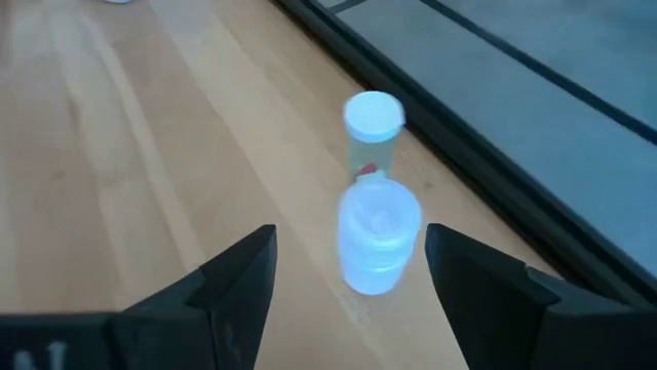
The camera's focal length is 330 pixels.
**Question:** To get my fingers lined up with the white cap near 373,109, which way and how far do I move sideways in cm? Format: JSON Use signs: + is right.
**Answer:** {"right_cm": 1.0}

**Question:** how about the white cap near 373,109, up or down from the gripper's centerline in the gripper cam? Format: JSON
**Answer:** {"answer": "up"}

**Question:** In the direction the gripper is pointing, how far off is the white cap near 373,109 in cm? Format: JSON
**Answer:** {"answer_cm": 5.9}

